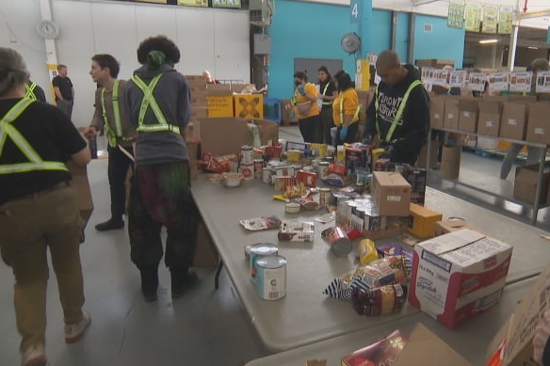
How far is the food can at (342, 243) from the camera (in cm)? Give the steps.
Edge pixels: (339, 226), (339, 257)
True size: about 11.9 cm
Size in the image = 257 - 226 = 31 px
Focal length: about 370 px
Depth = focal length * true size / size in the image = 370 * 11.9 / 31 = 142.0 cm
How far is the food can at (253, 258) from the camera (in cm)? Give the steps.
Edge pixels: (278, 247), (250, 275)
True size: about 13.4 cm
Size in the image = sqrt((278 - 250)^2 + (275 - 247)^2) = 40 px
Depth = focal length * true size / size in the image = 370 * 13.4 / 40 = 124.0 cm
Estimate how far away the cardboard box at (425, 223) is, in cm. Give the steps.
Edge pixels: (422, 205), (422, 238)
True size: about 13.9 cm
Size in the image = 238 - 205 = 33 px
Depth = focal length * true size / size in the image = 370 * 13.9 / 33 = 155.8 cm
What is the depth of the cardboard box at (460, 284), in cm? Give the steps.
Edge pixels: (410, 277), (506, 277)
True size: about 27.2 cm
Size in the image = 506 - 410 = 96 px
Depth = focal length * true size / size in the image = 370 * 27.2 / 96 = 104.8 cm
